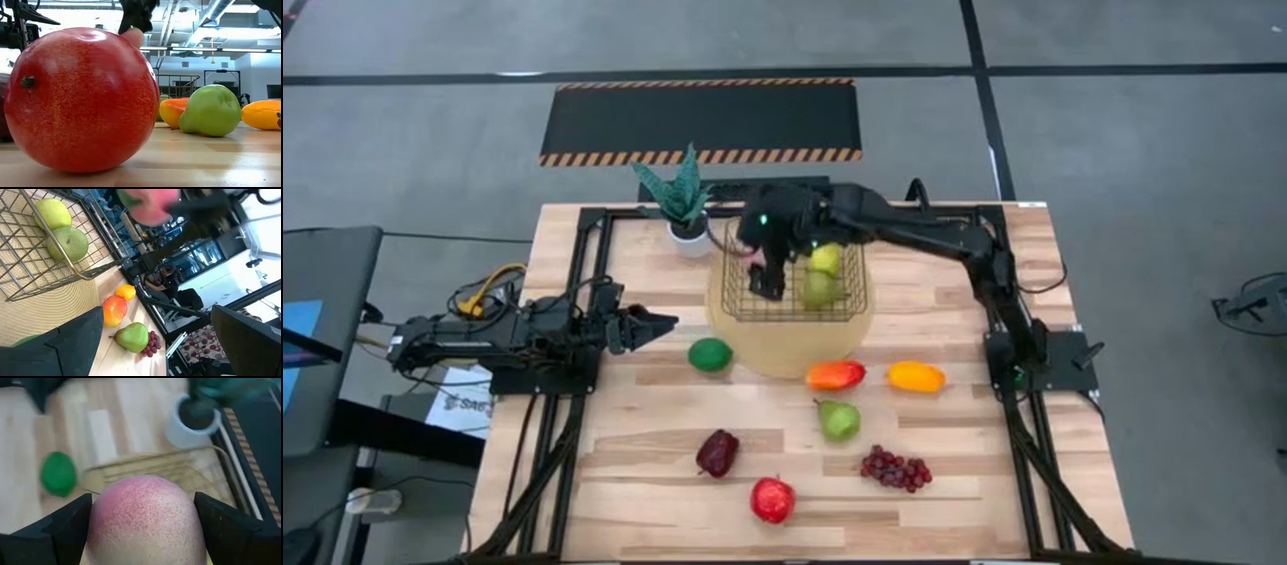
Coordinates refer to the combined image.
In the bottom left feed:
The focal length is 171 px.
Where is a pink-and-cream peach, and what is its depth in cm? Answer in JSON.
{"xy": [146, 518], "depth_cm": 8.2}
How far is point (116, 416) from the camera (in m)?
0.402
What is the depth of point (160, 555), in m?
0.076
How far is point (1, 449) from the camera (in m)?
0.363
